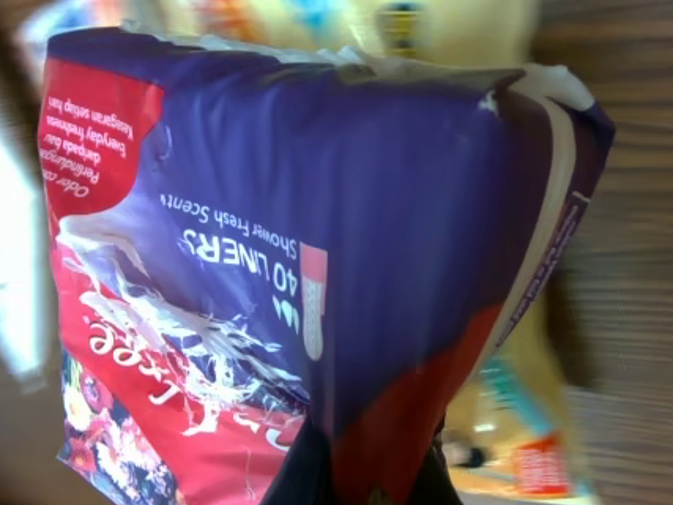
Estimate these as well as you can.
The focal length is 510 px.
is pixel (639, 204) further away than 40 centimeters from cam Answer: No
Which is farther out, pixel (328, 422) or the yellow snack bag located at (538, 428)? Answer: yellow snack bag located at (538, 428)
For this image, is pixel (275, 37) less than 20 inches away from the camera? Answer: Yes
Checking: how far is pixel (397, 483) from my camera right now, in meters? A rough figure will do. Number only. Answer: 0.07
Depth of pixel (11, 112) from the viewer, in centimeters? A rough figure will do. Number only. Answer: 22
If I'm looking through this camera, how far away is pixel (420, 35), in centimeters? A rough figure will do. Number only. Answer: 16
